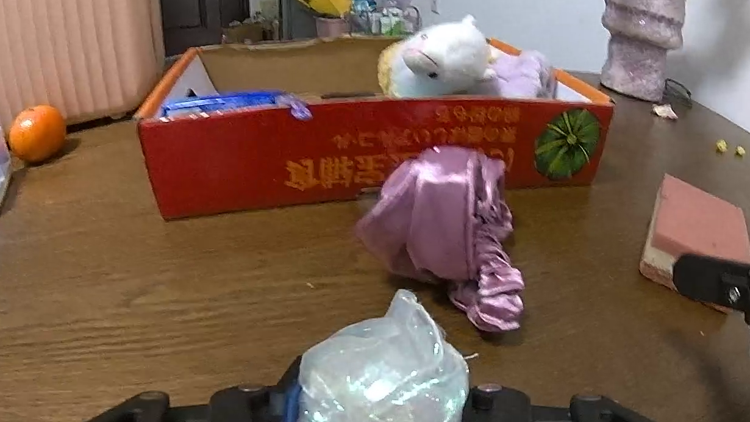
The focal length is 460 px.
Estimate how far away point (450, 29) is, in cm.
27.5
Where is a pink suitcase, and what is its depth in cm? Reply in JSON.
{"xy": [39, 25], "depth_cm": 33.3}
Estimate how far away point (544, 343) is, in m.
0.200
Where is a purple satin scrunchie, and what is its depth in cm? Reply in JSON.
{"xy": [445, 230], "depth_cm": 18.3}
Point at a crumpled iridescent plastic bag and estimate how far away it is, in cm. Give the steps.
Position in the image: (381, 400)
Endpoints: (301, 389), (467, 395)
Apparent size = √((467 - 301)² + (395 - 389)²) = 166 px
Real size ≈ 4.1 cm
Depth = focal length × real size / apparent size = 460 × 4.1 / 166 = 11.4 cm
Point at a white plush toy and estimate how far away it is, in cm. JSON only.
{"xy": [445, 62], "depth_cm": 27.7}
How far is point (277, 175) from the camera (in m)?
0.271
